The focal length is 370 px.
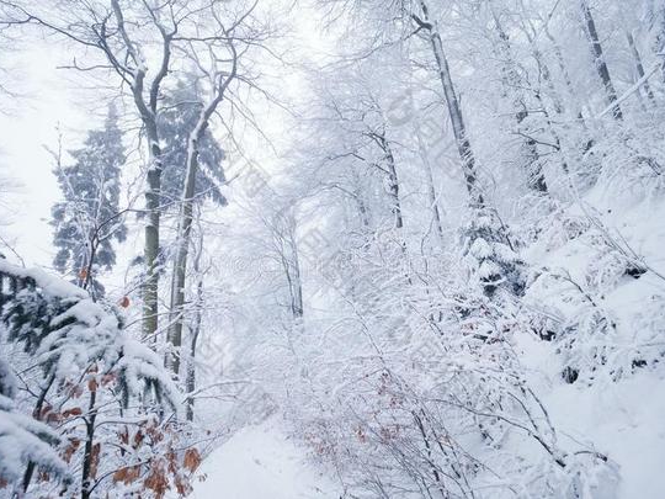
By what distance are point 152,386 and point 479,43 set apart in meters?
12.2

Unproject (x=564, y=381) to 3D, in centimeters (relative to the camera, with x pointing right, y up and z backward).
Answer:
(231, -131, -377)

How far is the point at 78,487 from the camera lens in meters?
2.48

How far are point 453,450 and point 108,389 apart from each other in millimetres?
2909

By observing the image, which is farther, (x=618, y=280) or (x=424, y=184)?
(x=424, y=184)

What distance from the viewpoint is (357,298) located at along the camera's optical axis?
5397mm

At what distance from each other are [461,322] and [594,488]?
1.35 metres

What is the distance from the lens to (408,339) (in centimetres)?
427

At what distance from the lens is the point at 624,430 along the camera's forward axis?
2787 mm

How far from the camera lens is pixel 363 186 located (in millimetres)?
14508

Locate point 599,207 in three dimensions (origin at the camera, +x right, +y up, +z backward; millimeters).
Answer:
(4451, 702, -6346)

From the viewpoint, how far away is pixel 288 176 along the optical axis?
14.4 m

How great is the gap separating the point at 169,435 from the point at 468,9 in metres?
12.4

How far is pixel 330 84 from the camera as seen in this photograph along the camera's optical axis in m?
12.4

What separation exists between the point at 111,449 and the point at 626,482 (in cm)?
372

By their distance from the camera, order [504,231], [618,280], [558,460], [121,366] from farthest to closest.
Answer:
1. [504,231]
2. [618,280]
3. [558,460]
4. [121,366]

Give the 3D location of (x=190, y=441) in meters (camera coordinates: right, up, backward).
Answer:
(-1.21, -1.63, -3.15)

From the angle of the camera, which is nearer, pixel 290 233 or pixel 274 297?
pixel 290 233

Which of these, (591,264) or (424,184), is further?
(424,184)

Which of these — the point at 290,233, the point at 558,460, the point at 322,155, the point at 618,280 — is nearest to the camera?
the point at 558,460

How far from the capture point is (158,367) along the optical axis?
206 cm

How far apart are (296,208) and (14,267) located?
1462cm

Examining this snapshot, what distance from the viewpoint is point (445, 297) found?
358cm
